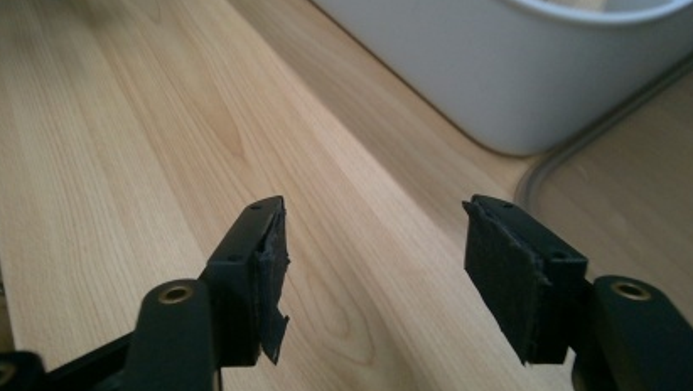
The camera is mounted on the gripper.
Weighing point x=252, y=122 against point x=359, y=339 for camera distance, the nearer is point x=359, y=339.
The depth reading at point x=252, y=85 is 21.9 cm.
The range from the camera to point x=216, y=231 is 17.2 cm.
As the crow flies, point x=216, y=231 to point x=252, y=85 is 9.6 cm.
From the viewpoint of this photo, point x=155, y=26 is 25.6 cm away.
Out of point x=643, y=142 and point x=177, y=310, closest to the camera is point x=177, y=310.
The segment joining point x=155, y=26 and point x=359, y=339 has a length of 25.1 cm.
